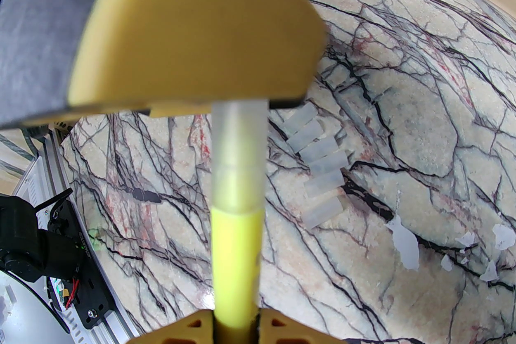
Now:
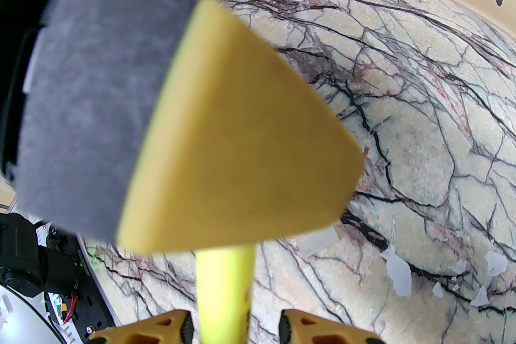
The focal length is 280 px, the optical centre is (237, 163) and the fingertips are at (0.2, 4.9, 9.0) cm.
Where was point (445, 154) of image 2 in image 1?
[448, 124]
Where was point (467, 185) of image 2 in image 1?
[471, 156]
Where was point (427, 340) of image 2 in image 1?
[437, 317]
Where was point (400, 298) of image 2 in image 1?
[408, 271]
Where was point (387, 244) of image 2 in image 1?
[393, 214]
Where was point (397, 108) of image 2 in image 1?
[397, 79]
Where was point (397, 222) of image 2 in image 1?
[402, 192]
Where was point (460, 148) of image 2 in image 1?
[463, 119]
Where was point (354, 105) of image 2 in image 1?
[355, 77]
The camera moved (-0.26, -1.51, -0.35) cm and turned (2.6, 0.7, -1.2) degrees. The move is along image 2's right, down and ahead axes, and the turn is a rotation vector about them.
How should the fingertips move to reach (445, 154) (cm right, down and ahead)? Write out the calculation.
In image 1: (448, 124)
Lens distortion: too large to triangulate
Depth by eye ≈ 21.9 cm
Right of the camera ≈ 21.1 cm
Down from the camera ≈ -0.9 cm
Offset = (right, down, depth) - fingertips = (21.1, -0.9, 21.9) - (0.2, 4.9, 9.0) = (20.9, -5.8, 12.9) cm
Is that point where the fingertips would close? no
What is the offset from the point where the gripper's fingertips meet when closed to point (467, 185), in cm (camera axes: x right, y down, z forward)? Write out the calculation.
In image 1: (471, 156)
Lens distortion: too large to triangulate
Depth by eye ≈ 19.7 cm
Right of the camera ≈ 22.7 cm
Down from the camera ≈ 2.2 cm
Offset = (right, down, depth) - fingertips = (22.7, 2.2, 19.7) - (0.2, 4.9, 9.0) = (22.5, -2.7, 10.7) cm
Is that point where the fingertips would close? no
